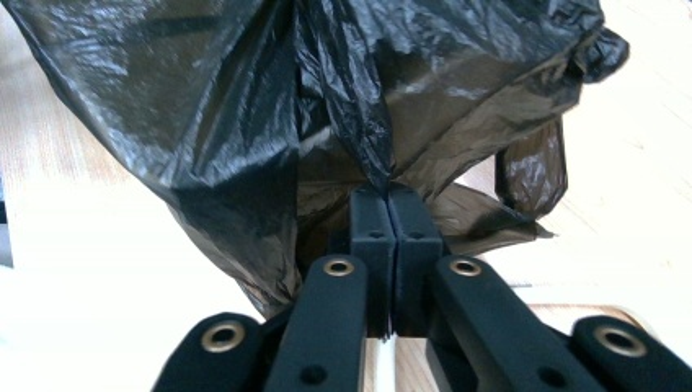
**Question:** From the bag at pixel (243,105), how far is the spot at pixel (376,271)?
**Answer:** About 50 millimetres.

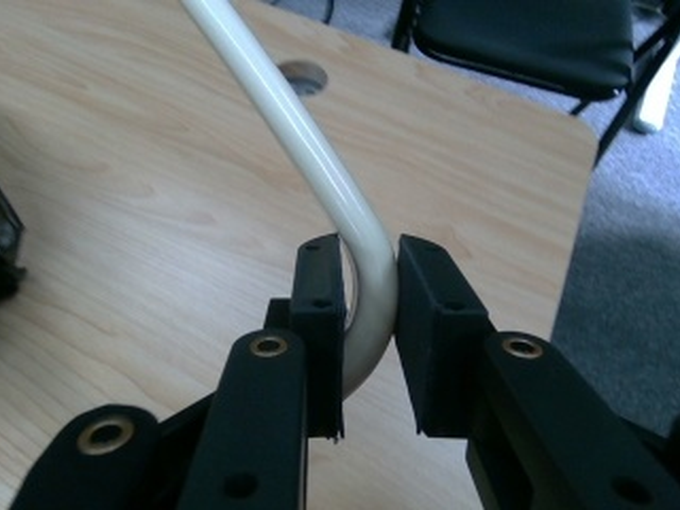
**Question:** From the spot at pixel (366,54), how far is the tube at pixel (298,117)?
**Answer:** About 366 millimetres.

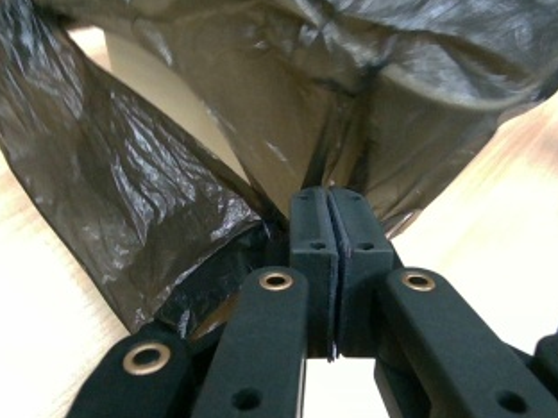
**Question:** From the spot at pixel (337,293), how far is the spot at pixel (124,227)?
**Answer:** About 116 millimetres.

